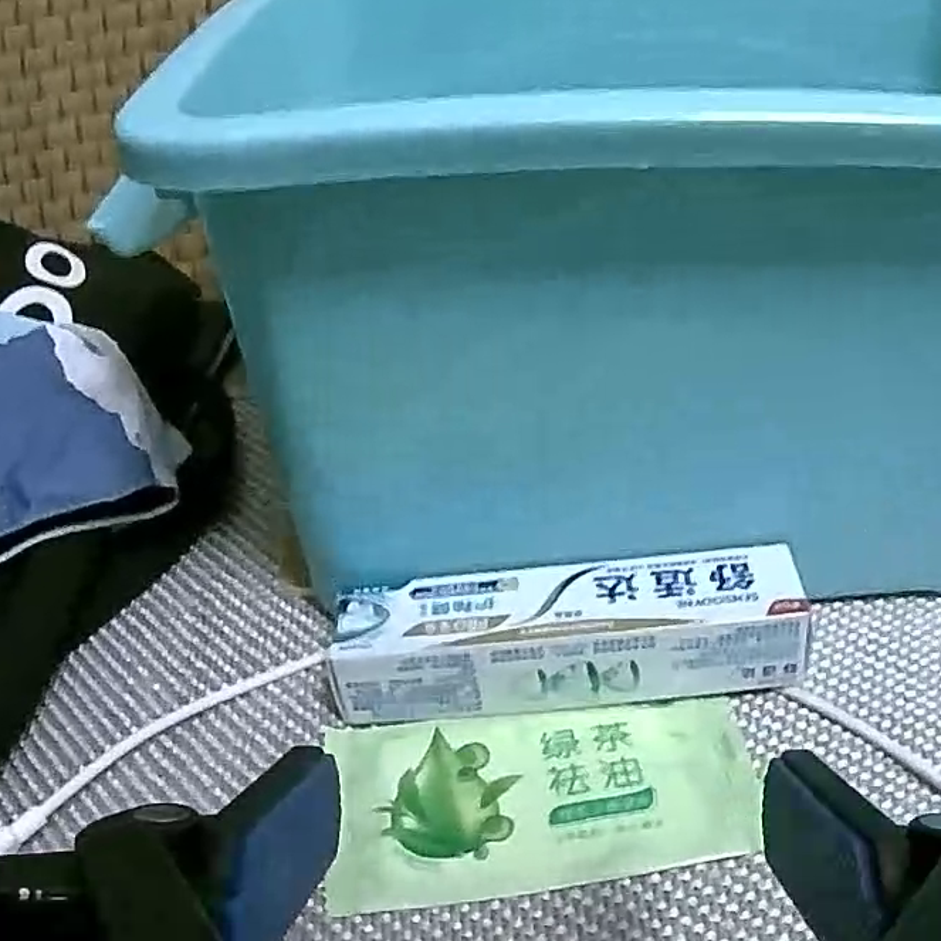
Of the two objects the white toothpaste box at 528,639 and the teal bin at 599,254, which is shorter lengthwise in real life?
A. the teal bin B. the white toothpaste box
B.
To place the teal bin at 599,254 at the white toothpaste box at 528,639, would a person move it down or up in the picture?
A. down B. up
A.
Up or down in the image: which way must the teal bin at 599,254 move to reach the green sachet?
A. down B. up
A.
